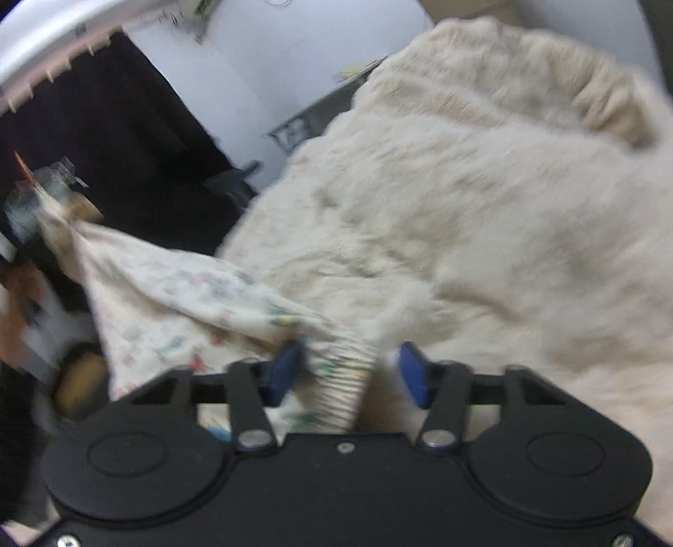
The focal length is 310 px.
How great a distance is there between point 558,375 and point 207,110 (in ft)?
8.61

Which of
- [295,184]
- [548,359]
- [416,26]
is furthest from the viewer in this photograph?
[416,26]

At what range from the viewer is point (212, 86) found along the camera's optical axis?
204.1 centimetres

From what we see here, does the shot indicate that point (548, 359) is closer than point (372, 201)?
Yes

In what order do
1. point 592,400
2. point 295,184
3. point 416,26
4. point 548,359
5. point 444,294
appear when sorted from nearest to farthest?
point 592,400
point 548,359
point 444,294
point 295,184
point 416,26

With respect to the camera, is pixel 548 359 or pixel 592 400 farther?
pixel 548 359

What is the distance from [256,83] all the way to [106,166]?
141.9 centimetres

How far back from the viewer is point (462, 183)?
0.21m

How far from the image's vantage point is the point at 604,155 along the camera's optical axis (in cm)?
16.4

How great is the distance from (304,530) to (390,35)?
80.90 inches

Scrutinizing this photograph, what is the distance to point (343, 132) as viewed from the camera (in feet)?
1.26

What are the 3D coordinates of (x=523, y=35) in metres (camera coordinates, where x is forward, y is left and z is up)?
(0.388, -0.330, 0.452)

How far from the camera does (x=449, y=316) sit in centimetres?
19.0

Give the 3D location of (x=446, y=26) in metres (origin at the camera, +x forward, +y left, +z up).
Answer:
(0.395, -0.170, 0.431)

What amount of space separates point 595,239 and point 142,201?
197.2 centimetres

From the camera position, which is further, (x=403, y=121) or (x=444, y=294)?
(x=403, y=121)

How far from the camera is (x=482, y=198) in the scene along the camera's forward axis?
0.646ft

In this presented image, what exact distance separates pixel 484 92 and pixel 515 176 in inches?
9.25

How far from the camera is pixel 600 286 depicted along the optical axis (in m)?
0.15

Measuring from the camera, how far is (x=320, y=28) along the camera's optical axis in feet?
5.22

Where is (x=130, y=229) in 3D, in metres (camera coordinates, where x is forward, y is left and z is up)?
(1.344, 1.152, 0.235)

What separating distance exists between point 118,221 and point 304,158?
103.4 centimetres

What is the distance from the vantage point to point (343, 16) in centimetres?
145.4
